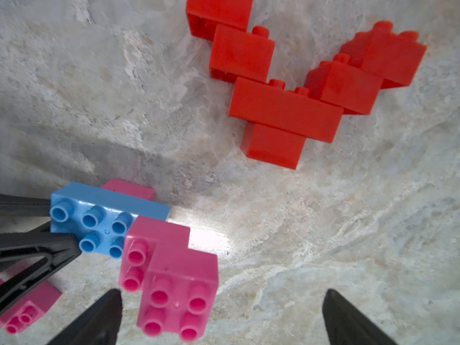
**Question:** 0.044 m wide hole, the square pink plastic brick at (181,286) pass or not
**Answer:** Yep.

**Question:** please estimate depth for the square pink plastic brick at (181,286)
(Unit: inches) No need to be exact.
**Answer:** Around 3 in.

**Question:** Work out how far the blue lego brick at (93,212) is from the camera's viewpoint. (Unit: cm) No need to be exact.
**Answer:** Around 11 cm.

